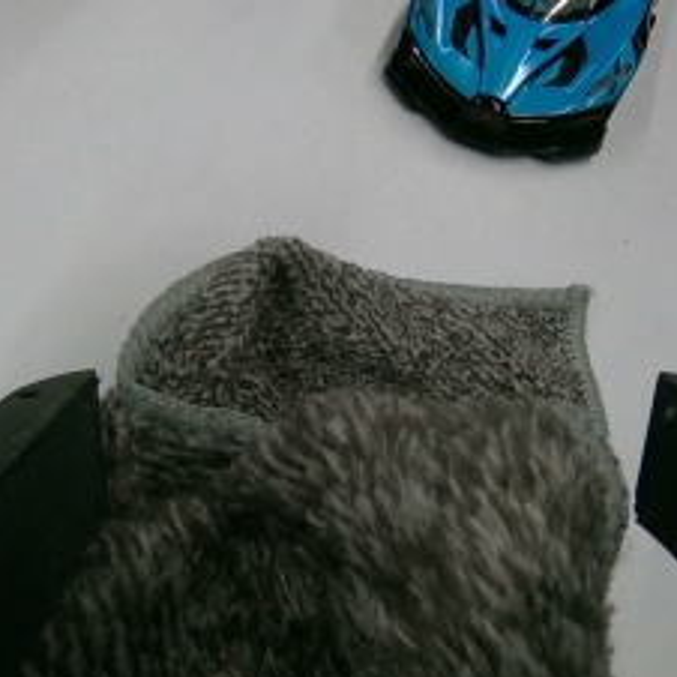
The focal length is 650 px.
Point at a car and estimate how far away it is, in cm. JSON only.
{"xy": [522, 64], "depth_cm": 17.7}
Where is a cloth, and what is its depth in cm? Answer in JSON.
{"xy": [354, 510], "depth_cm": 11.8}
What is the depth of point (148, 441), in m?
0.12
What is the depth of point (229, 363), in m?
0.13
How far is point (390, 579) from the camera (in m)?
0.11
